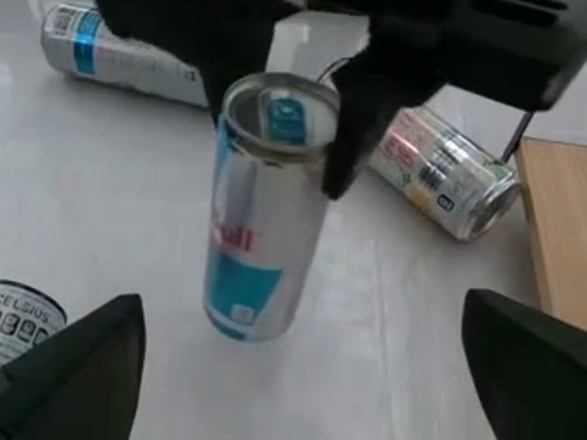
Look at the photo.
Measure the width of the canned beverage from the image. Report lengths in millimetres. I'd say 49 millimetres.
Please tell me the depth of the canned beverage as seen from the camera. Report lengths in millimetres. Maybe 237 millimetres.
